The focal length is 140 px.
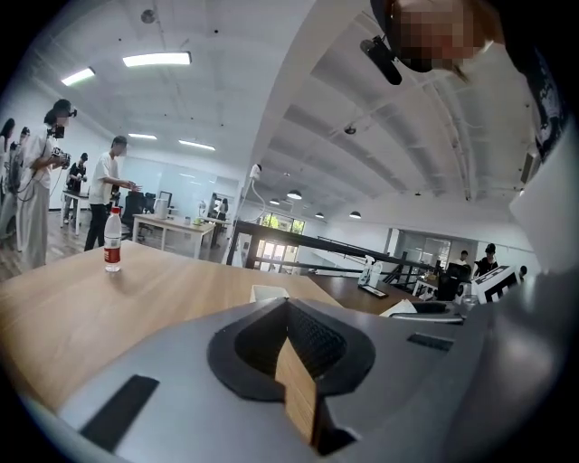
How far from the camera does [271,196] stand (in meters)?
6.601

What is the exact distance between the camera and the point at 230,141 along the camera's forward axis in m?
4.035

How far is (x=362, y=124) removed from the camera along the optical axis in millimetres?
2067

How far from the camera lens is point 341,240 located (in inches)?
236.60

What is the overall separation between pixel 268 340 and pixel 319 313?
0.036 metres

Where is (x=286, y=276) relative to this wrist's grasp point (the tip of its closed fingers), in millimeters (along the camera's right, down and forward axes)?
(-19, 229, 714)

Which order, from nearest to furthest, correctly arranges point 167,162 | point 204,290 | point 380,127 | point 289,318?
point 289,318, point 204,290, point 380,127, point 167,162

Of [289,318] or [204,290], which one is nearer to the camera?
[289,318]

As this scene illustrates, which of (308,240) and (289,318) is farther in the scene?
(308,240)

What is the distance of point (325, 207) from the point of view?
6293mm

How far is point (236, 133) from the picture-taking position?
3.641 m

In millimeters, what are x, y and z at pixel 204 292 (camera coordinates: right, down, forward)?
(-293, 217, 413)

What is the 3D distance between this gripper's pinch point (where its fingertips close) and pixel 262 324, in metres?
0.048

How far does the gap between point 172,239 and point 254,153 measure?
3.164 meters

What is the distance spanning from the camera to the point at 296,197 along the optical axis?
4.524 metres

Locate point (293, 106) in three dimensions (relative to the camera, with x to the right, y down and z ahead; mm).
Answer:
(119, -2738, 2369)

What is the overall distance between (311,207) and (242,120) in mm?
4411

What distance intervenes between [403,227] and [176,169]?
8.602 m

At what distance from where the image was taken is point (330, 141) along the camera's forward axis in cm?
302.2

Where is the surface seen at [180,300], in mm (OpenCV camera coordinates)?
(-325, 211, 323)

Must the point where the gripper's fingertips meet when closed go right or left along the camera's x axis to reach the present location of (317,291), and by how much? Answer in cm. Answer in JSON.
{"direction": "right", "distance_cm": 14.8}

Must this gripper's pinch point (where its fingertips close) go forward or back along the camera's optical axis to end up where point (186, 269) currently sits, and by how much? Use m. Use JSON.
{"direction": "forward", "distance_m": 0.406}

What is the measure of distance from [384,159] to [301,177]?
3211 mm

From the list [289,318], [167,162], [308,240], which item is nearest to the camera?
[289,318]

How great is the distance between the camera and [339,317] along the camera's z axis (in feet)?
0.204

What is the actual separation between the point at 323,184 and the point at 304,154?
1.911 metres

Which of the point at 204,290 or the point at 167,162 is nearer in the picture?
the point at 204,290
